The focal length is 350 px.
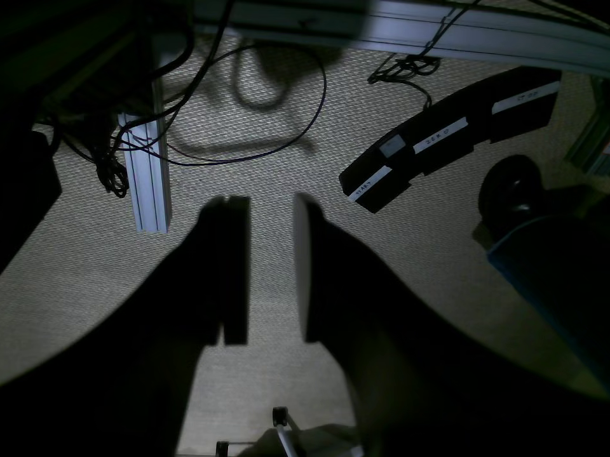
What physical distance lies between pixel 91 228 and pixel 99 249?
5.3 cm

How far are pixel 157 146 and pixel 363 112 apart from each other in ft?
1.133

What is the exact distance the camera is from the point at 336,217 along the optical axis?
28.58 inches

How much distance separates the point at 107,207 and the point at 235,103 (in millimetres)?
296

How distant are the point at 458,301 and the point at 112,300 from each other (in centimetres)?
86.3

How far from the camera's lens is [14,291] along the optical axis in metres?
0.670

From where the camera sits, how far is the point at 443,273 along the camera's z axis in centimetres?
88.8

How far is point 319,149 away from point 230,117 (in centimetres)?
17.0

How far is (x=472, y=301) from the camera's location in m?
0.976

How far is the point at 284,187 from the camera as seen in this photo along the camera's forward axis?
667 mm

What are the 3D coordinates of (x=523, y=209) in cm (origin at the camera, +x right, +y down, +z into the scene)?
(40.1, -3.5, 68.9)

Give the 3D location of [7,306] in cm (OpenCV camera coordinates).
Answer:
(-65.1, 17.1, 69.3)

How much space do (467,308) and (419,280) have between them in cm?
20.9

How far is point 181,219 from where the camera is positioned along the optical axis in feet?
2.168

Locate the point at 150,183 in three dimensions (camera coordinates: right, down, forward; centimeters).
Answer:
(-24.7, -7.2, 53.3)

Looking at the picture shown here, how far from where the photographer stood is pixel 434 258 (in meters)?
0.846

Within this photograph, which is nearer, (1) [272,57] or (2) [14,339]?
(1) [272,57]

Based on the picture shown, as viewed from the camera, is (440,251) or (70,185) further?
(440,251)

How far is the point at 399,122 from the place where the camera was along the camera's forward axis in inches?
24.99

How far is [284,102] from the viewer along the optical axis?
0.580 meters

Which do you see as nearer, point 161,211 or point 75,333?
point 161,211
